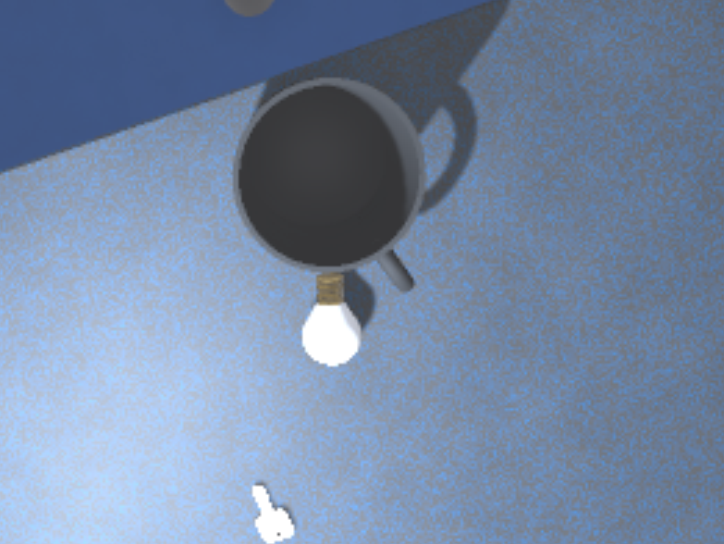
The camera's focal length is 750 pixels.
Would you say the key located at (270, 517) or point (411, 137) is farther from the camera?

the key located at (270, 517)

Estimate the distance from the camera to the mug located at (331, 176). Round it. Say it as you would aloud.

forty-six centimetres

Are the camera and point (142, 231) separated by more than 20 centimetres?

yes

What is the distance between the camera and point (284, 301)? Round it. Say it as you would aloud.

forty-eight centimetres

